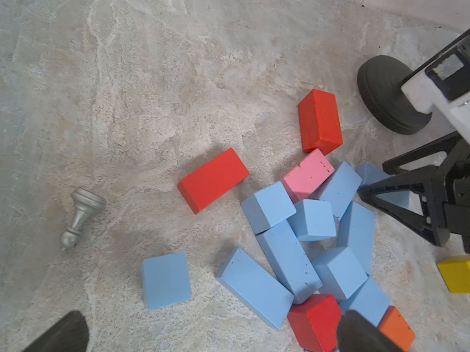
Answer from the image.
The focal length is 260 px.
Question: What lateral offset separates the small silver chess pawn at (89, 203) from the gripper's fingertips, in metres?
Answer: 0.085 m left.

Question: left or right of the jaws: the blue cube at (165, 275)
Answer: From what I can see, left.

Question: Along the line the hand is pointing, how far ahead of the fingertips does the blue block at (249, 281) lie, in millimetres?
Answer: 82 mm ahead.

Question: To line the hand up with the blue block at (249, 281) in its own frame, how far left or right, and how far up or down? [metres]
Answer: Aligning the claw with the blue block at (249, 281) in the end effector's frame takes 0.027 m right and 0.076 m down.

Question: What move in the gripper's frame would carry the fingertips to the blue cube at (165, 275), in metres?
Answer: In the end effector's own frame, reaching the blue cube at (165, 275) takes a move of 0.031 m left, 0.047 m down and 0.062 m forward.

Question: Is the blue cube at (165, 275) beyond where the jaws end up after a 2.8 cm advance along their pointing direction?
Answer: yes

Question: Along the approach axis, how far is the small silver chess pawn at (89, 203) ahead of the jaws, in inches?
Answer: The small silver chess pawn at (89, 203) is 3.5 in ahead.

